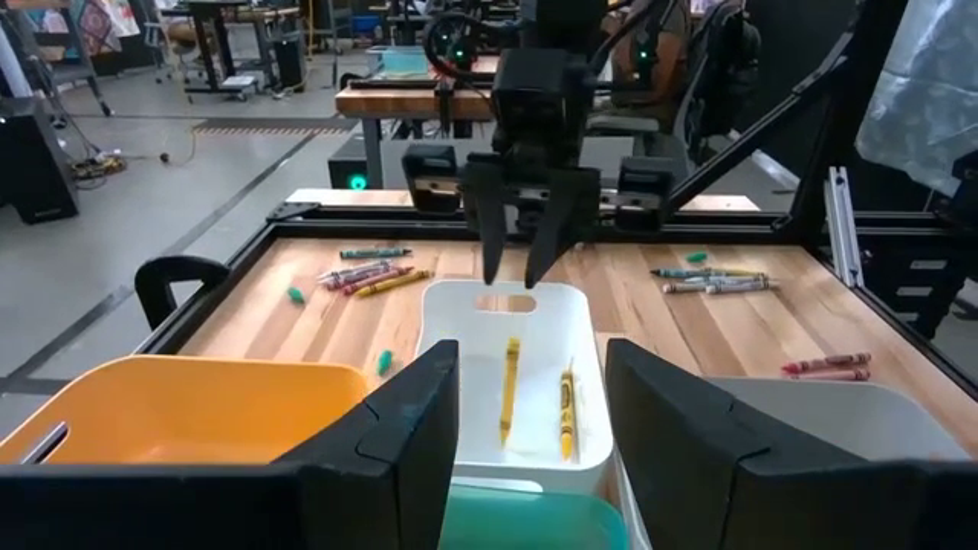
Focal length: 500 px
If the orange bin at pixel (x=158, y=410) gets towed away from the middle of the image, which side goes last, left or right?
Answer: right
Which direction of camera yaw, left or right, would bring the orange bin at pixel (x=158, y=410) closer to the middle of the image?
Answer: left
